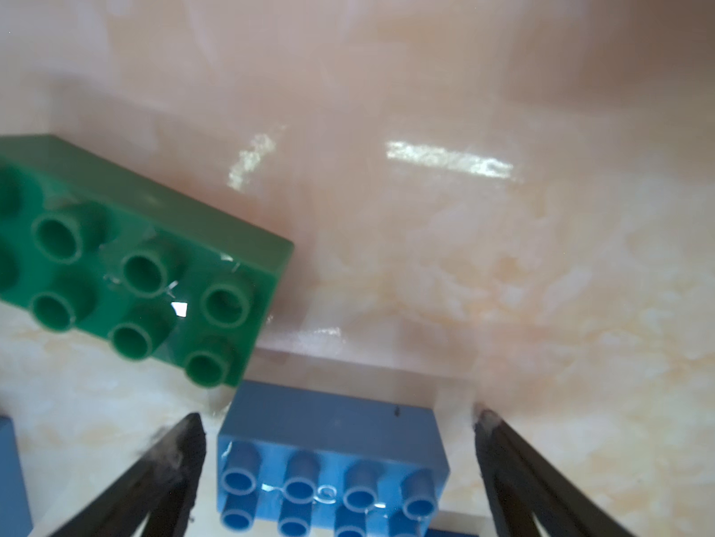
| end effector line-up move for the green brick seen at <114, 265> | 5 centimetres left and 6 centimetres up. |
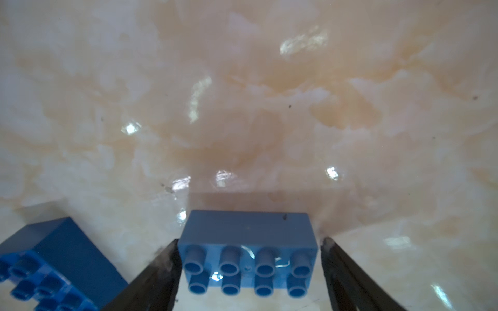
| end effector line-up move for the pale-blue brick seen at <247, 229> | 0 centimetres left and 2 centimetres up. |
